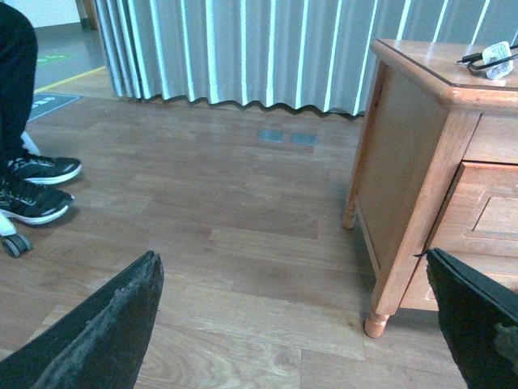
Which direction and how far sideways to align the fingertips with the drawer at pixel <494, 143>, in inches? Roughly is fine. right by 11 inches
How far does the hand have to reach forward to get level with the drawer at pixel <494, 143>, in inches? Roughly is fine. approximately 12 inches
Tell me the gap between the fingertips and the wooden nightstand. [inches] Roughly is fine. approximately 16 inches
